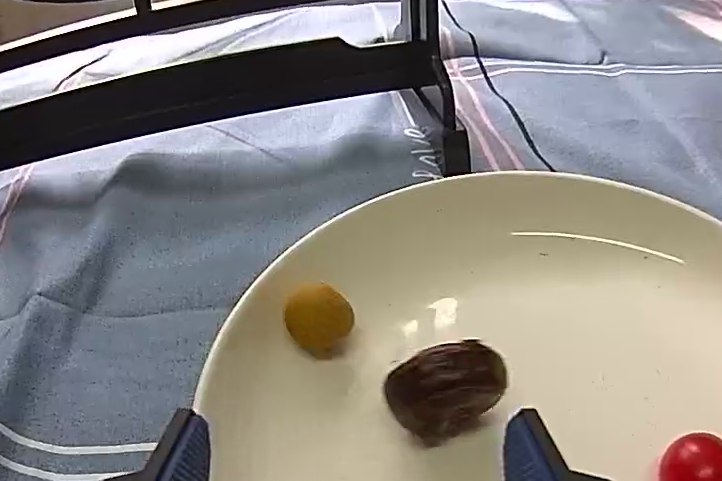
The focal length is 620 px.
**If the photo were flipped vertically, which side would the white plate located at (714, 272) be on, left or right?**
right

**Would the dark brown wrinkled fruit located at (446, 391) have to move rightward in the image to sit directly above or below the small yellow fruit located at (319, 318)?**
no

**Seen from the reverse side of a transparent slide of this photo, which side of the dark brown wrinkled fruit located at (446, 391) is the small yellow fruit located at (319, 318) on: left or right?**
right

